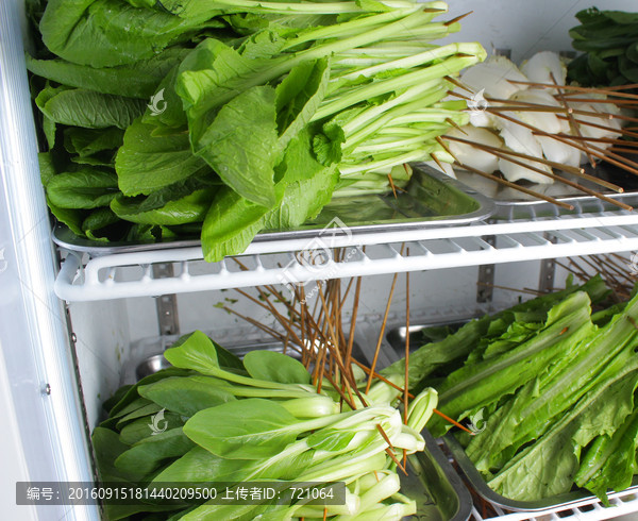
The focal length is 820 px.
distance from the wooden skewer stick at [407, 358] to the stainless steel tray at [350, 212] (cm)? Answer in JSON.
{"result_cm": 16.5}
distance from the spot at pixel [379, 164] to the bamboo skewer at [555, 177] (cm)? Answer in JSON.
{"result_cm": 17.2}
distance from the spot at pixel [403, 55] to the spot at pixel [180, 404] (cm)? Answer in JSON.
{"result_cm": 36.3}
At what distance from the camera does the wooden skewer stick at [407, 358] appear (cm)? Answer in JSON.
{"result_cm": 81.0}
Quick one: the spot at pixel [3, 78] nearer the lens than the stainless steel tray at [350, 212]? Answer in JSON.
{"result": true}
